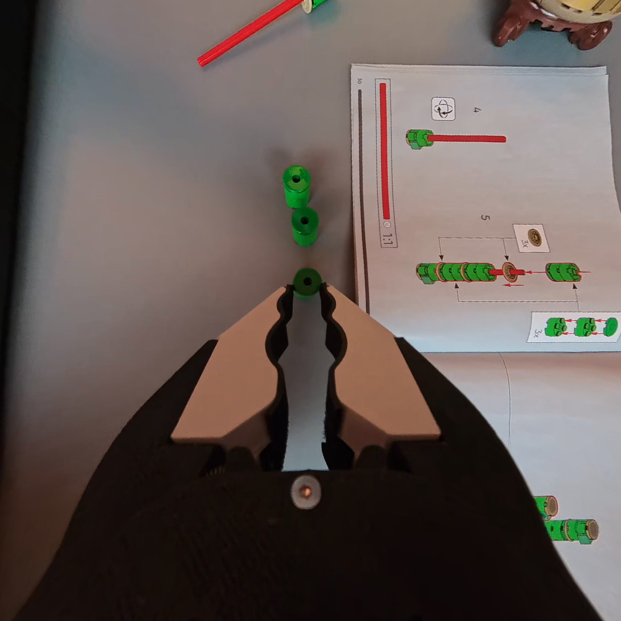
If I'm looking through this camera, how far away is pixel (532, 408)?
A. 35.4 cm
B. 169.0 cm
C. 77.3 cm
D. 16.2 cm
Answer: D.
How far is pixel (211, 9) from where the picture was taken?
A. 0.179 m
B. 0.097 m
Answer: A.
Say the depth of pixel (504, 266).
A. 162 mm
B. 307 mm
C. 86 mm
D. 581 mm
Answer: A.
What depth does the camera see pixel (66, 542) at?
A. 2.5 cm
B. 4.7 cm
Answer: B.
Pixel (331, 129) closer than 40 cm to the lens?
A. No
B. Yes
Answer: B.
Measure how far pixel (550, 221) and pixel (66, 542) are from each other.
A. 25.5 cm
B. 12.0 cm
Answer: A.
